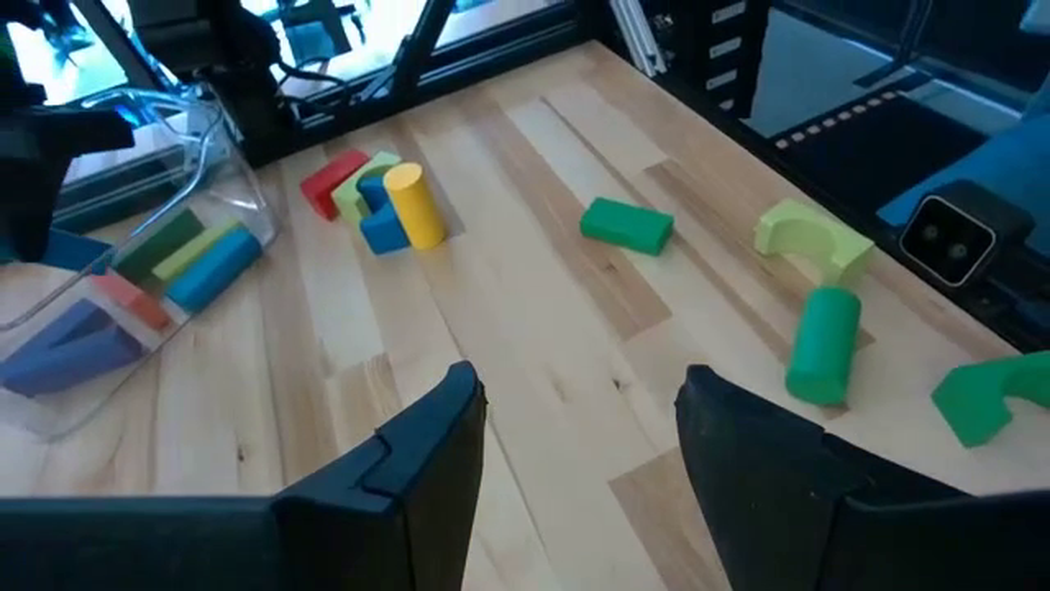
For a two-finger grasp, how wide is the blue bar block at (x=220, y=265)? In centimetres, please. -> 3.0
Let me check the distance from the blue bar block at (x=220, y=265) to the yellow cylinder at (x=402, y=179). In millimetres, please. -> 167
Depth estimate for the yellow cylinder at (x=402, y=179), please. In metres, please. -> 0.376
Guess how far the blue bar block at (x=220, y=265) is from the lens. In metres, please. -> 0.413
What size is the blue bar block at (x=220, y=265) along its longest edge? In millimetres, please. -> 76
